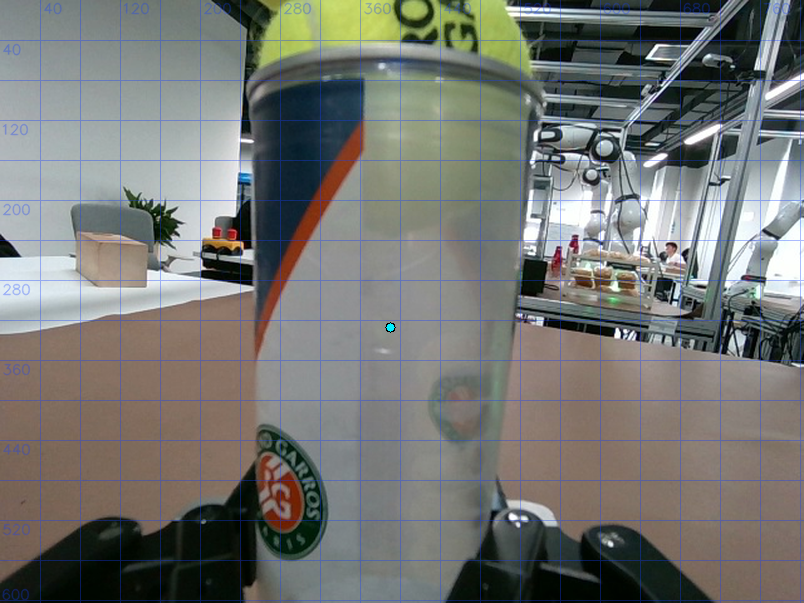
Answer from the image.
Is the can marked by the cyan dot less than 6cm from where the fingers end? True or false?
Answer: False.
